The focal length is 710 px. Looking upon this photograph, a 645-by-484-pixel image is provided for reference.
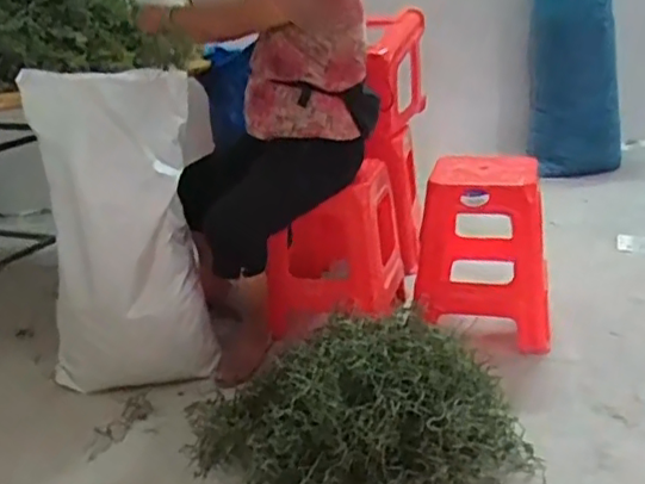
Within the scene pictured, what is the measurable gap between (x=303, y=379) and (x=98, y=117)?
0.72m

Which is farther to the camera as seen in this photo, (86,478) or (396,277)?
(396,277)

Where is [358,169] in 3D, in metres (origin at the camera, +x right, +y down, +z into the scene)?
(0.090, -0.181, 1.772)

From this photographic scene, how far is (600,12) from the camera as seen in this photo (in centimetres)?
242.5

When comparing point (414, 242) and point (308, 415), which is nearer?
point (308, 415)

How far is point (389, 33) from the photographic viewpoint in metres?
2.06

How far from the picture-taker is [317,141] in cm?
165.9

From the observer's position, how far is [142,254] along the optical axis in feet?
5.14

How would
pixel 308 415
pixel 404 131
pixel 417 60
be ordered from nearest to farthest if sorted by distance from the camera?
pixel 308 415 → pixel 404 131 → pixel 417 60

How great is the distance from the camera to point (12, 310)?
2.11 metres

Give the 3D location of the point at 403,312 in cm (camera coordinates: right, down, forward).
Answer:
(16.7, 14.6, 145.7)

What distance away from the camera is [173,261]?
65.11 inches

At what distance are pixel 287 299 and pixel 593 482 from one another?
0.86 m

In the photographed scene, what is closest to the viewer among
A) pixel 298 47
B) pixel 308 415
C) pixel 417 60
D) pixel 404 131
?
pixel 308 415

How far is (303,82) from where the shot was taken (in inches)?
65.92

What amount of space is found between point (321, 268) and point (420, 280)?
29.5cm

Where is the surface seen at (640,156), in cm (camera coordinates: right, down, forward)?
(111.8, -29.9, 249.8)

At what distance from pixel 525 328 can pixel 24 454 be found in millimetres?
1189

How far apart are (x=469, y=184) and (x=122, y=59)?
1042 mm

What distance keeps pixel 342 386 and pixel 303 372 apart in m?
0.10

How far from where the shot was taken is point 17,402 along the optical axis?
1.72 metres

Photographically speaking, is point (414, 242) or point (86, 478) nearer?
point (86, 478)

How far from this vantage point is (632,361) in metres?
1.64
